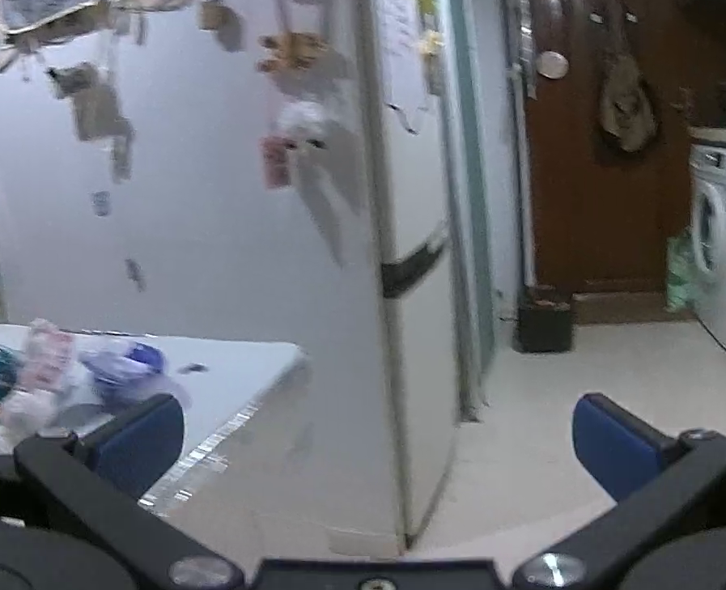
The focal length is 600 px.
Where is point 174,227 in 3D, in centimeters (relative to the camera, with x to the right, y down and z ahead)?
(-42.0, -14.5, 129.0)

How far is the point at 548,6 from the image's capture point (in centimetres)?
274.6

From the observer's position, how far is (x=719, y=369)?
2.058 m

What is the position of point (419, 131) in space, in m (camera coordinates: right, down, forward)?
(0.131, -0.379, 1.363)

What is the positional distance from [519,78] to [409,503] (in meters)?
2.138

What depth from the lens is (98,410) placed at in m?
0.514

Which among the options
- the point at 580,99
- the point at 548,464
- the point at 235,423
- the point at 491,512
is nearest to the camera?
the point at 235,423

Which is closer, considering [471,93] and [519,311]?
[471,93]

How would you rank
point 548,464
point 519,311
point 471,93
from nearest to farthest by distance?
point 548,464 < point 471,93 < point 519,311

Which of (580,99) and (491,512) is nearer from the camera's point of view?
(491,512)

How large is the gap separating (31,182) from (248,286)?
2.319 ft

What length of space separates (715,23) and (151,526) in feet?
11.030

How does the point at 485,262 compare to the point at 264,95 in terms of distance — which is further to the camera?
the point at 485,262

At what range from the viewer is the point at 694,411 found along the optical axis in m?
1.789

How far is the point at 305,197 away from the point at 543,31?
7.326 ft

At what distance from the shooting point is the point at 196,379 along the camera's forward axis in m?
0.577

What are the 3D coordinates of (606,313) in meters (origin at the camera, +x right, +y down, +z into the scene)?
(1.208, 0.105, 2.833)

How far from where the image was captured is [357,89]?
1087mm

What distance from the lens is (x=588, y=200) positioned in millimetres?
2940

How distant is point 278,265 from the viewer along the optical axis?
1235mm

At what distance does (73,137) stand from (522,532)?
1467 millimetres

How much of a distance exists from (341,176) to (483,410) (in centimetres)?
121.0

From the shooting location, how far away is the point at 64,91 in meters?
1.254
